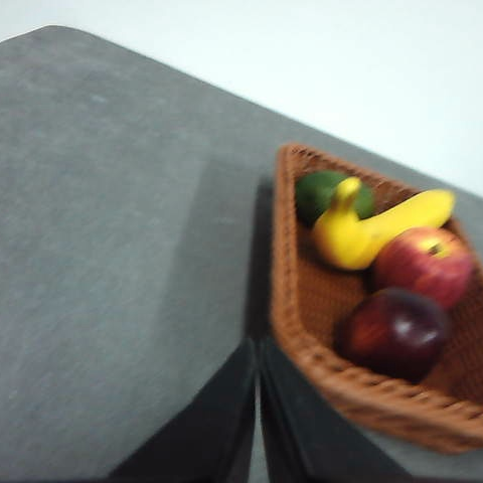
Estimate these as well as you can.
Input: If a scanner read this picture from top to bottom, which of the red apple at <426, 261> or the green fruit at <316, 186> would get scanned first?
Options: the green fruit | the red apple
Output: the green fruit
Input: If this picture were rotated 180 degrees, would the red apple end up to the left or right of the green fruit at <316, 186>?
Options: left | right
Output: left
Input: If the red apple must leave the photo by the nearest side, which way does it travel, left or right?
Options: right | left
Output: right
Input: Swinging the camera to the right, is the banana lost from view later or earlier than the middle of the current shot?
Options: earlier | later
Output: later
